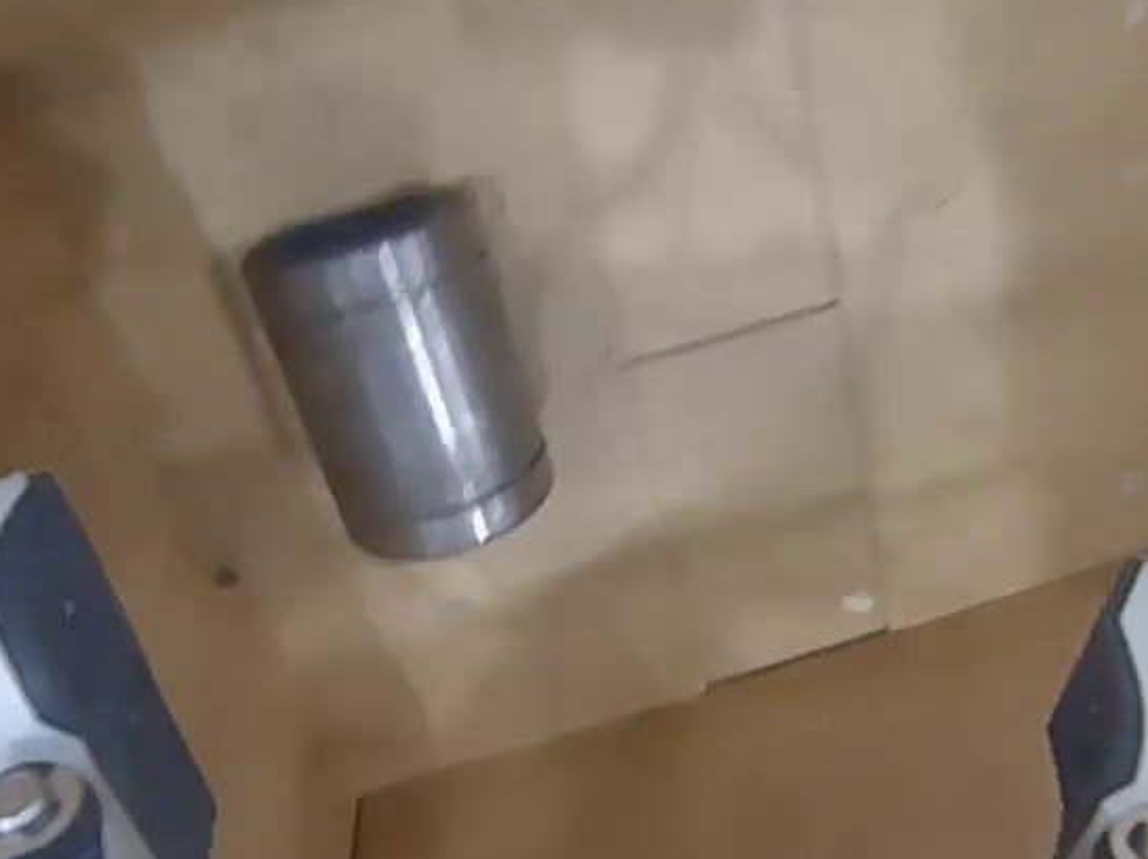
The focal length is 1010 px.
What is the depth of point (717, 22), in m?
0.23
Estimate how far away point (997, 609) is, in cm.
31.5
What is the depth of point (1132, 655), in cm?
10.3
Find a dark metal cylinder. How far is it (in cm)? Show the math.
Pixel: (394, 373)
Edges: (298, 416), (516, 343)
Span in the image = sqrt((516 - 298)^2 + (416 - 343)^2) = 230 px
True span ≈ 4.8 cm
Distance = focal length * true span / span in the image = 1010 * 4.8 / 230 = 21.1 cm
